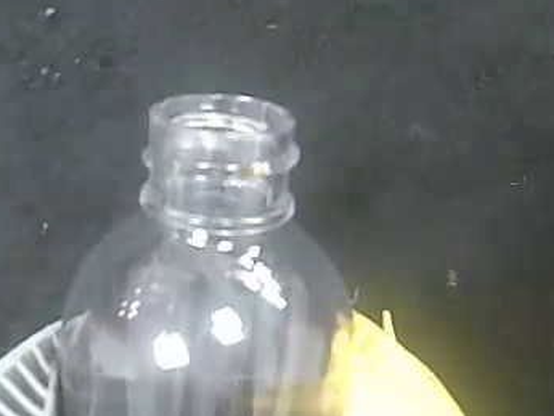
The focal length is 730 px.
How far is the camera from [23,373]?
106 millimetres

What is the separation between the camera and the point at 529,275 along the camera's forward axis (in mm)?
155

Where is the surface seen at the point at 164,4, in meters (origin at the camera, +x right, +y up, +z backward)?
(-0.023, 0.041, -0.148)

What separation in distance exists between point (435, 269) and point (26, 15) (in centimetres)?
9.9

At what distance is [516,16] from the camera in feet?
0.497

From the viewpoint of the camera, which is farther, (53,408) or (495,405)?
(495,405)

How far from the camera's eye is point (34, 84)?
0.148 m

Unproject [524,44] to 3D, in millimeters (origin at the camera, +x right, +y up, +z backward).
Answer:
(48, 32, -152)

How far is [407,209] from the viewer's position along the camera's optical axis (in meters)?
0.153

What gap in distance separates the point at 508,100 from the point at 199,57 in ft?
0.203

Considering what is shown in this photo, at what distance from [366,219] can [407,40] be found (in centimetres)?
3.6

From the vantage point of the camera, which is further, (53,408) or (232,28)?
(232,28)

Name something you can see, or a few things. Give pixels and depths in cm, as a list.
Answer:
- bottle [198,389]: 9.7 cm

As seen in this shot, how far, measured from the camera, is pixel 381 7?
0.150 m

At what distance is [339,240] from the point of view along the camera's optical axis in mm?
153

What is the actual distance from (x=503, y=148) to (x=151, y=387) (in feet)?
0.298

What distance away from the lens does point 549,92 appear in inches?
6.02
